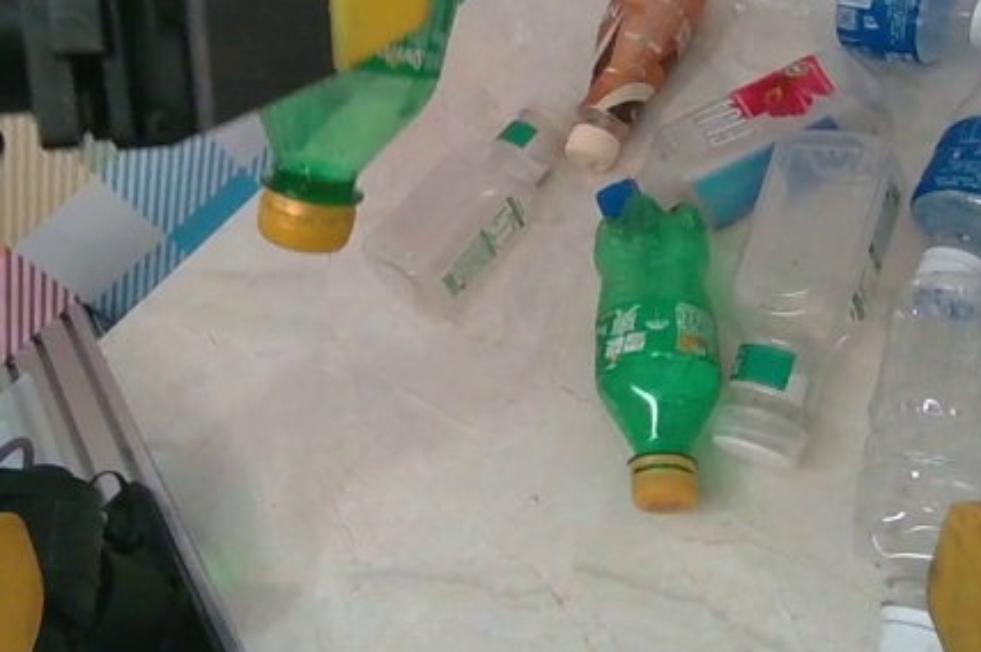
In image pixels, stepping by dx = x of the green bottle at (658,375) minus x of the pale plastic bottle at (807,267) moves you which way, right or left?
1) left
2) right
1)
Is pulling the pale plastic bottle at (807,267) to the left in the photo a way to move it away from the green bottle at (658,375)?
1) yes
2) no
2)
